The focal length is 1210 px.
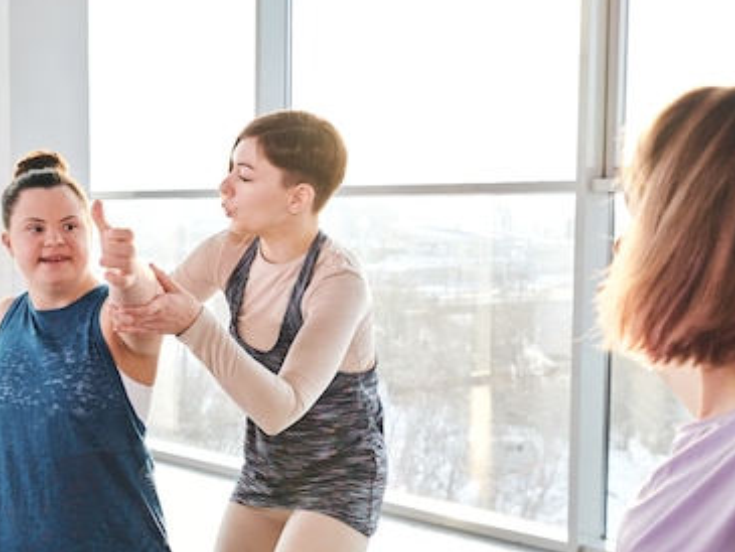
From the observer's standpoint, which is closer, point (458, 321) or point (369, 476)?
point (369, 476)

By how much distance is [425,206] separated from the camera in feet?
18.9

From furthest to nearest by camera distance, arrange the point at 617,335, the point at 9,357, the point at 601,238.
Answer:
the point at 601,238 → the point at 9,357 → the point at 617,335

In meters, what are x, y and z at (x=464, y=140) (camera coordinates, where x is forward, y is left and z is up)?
(5.57, -0.44, 0.62)

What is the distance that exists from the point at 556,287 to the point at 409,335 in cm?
94

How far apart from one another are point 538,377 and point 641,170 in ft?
14.1

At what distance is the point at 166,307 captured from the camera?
1898 mm

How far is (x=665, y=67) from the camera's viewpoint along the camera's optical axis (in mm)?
4801

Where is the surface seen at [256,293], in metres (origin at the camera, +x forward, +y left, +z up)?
(2.48, 0.23, -0.04)

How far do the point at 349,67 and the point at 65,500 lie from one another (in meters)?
4.43

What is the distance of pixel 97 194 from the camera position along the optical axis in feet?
24.8

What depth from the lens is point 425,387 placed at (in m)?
5.78

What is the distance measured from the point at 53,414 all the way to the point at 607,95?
11.1ft

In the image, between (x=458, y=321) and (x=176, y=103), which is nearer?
(x=458, y=321)

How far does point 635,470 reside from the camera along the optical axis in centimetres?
490

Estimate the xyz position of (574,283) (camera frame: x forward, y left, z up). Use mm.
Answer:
(4983, -852, -30)

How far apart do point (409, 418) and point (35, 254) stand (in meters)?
3.86

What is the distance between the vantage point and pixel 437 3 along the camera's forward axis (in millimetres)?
5662

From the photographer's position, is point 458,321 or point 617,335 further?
point 458,321

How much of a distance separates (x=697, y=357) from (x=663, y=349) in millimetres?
28

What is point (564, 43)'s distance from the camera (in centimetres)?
513

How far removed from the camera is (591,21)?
4.88m

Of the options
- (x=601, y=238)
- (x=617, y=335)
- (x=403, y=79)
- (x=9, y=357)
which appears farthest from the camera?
(x=403, y=79)
